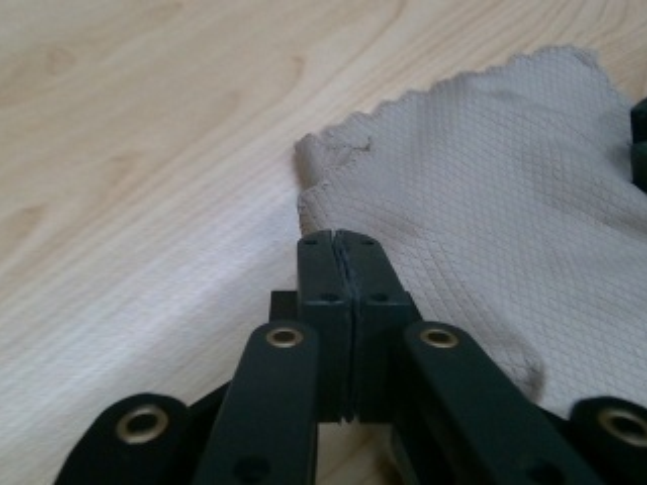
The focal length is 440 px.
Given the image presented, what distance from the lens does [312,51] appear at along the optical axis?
188 mm

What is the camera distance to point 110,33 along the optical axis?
180mm

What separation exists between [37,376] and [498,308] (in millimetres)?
137

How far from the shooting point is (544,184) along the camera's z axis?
168mm

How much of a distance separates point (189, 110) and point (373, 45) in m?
0.09

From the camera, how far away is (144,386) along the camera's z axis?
0.12m

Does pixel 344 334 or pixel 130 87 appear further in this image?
pixel 130 87

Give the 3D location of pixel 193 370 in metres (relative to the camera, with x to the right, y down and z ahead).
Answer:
(-0.039, 0.038, 0.127)

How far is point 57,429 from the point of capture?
11.6 centimetres

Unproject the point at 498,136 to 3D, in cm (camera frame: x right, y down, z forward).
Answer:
(6.7, -4.1, 17.4)

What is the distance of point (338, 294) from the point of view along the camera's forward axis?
0.276 feet

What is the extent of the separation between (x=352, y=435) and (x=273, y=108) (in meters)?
0.12

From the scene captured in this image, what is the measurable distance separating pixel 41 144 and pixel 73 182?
0.072 feet

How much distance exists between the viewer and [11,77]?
0.539ft

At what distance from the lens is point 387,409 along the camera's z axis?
82 millimetres

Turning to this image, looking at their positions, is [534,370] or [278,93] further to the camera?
[278,93]
